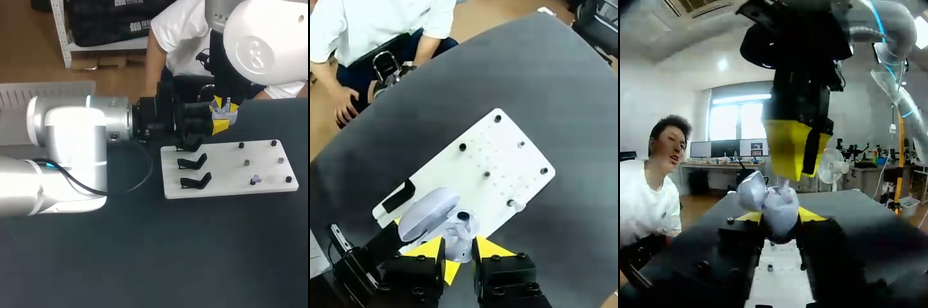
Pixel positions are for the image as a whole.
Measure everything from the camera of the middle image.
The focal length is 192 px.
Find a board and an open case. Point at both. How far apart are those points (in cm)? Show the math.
Board: pixel (485, 163), depth: about 31.6 cm
Open case: pixel (456, 231), depth: about 11.7 cm
Difference in the image plane: about 6.3 cm
Depth difference = 31.6 - 11.7 = 19.9 cm
Total distance = sqrt(difference in the image plane^2 + depth difference^2) = sqrt(6.3^2 + 19.9^2) = 20.9 cm
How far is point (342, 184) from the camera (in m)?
0.326
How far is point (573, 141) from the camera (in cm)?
32.4
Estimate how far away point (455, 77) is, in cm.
35.1
